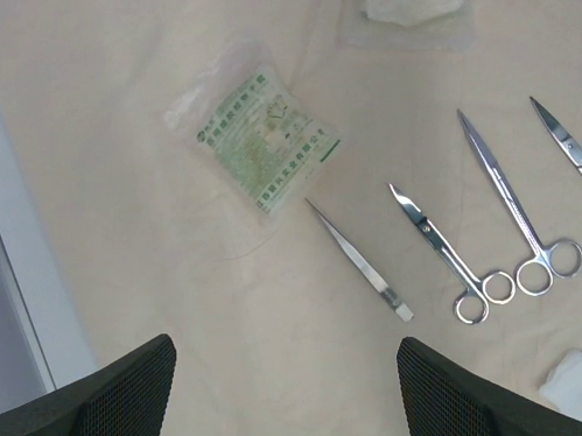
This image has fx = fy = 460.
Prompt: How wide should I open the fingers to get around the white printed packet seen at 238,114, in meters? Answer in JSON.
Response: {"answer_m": 0.073}

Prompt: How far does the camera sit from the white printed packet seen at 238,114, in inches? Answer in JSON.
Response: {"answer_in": 13.1}

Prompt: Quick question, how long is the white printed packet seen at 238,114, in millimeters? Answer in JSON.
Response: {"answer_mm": 120}

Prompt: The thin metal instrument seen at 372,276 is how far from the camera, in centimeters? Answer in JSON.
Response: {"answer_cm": 37.2}

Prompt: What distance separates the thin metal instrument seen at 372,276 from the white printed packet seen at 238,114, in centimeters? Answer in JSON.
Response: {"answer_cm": 16.3}

